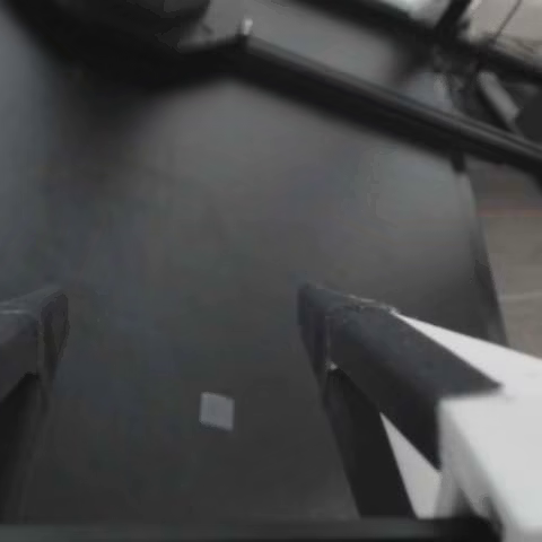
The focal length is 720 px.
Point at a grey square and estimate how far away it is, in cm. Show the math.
Location: (217, 409)
Edge pixels: (199, 410), (234, 412)
Size in the image = sqrt((234 - 199)^2 + (412 - 410)^2) = 35 px
Physical size: about 2.0 cm
Depth = focal length * physical size / size in the image = 720 * 2.0 / 35 = 41.1 cm
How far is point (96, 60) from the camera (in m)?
0.54
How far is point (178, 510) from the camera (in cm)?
34.9
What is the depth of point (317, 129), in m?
0.59
